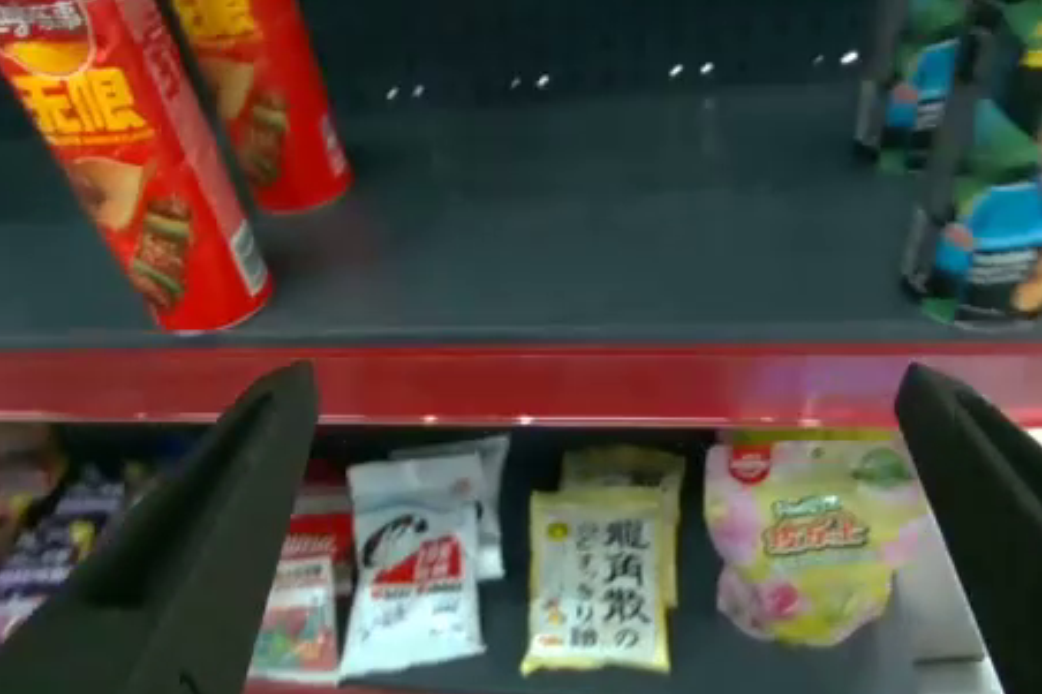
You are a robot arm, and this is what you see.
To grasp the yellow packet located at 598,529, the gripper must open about 4.7 inches.
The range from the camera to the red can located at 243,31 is 16.2 inches.
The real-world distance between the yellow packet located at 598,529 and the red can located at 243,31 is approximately 20.1 inches.
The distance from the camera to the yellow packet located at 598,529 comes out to 29.2 inches.
